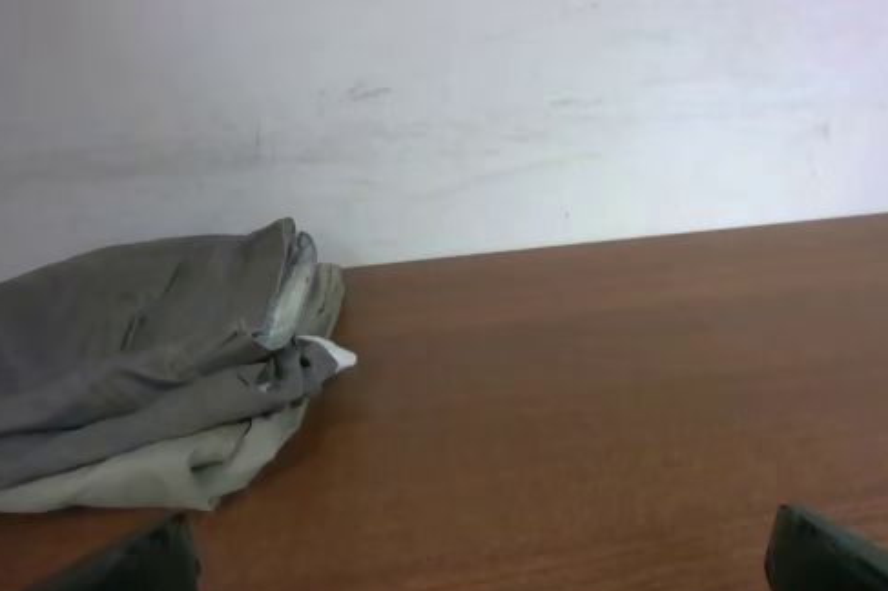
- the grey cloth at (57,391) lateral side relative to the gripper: Left
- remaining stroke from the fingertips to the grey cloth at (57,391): 0.220 meters
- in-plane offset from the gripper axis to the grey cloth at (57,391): 0.251 meters left, then 0.110 meters down
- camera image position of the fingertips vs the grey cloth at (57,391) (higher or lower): Lower
